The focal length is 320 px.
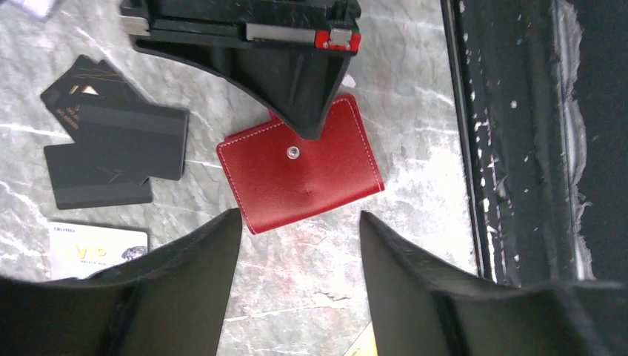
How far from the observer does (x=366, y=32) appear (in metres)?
0.228

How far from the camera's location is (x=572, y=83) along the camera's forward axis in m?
0.220

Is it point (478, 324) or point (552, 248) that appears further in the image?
point (552, 248)

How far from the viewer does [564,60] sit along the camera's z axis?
219 mm

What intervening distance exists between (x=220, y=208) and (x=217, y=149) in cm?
5.1

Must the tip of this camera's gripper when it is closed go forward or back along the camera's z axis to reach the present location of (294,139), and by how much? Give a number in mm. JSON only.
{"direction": "forward", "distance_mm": 80}

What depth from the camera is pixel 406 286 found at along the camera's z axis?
74mm

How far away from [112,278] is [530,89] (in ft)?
0.882

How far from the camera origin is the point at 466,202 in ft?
0.804

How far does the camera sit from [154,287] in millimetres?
67

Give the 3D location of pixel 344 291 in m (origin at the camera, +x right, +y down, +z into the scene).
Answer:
(0.026, 0.093, 0.265)

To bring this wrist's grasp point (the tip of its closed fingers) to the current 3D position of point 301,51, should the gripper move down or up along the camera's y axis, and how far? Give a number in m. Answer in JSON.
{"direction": "up", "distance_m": 0.074}

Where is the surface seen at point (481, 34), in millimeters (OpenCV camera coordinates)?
(118, -102, 222)

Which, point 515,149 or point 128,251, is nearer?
point 515,149

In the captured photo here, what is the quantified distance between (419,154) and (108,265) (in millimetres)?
271

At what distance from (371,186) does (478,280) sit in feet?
0.521

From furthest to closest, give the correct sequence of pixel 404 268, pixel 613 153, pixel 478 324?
pixel 613 153
pixel 404 268
pixel 478 324

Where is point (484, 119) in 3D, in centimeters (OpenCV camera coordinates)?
(12.6, -4.5, 23.3)

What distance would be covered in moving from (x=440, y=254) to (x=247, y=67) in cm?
20.0

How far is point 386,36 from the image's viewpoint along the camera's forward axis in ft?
0.746

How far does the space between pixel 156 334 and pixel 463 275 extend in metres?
0.072

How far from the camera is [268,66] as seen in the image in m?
0.170

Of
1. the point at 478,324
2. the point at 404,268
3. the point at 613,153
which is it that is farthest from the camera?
the point at 613,153

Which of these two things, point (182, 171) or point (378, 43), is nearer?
point (378, 43)

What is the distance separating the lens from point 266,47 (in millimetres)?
139

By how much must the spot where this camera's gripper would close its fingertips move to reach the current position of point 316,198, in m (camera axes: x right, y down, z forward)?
(0.009, -0.004, 0.086)

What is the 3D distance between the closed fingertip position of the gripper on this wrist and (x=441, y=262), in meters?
0.074
